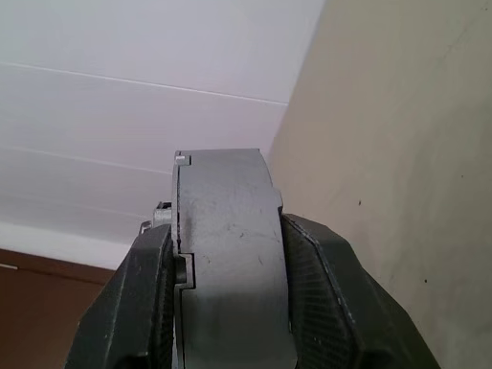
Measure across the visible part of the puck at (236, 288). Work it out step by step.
True size ~ 2.4 cm
Edges: (180, 291), (287, 287)
Size in pixels = sqrt((287 - 180)**2 + (291 - 287)**2) = 107 px
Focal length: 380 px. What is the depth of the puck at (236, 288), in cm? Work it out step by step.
Distance = focal length * true size / size in pixels = 380 * 2.4 / 107 = 8.5 cm
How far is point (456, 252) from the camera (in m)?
0.17
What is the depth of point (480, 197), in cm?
16.3
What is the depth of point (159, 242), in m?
0.08
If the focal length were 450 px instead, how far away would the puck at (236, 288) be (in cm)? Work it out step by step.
Distance = focal length * true size / size in pixels = 450 * 2.4 / 107 = 10.1 cm
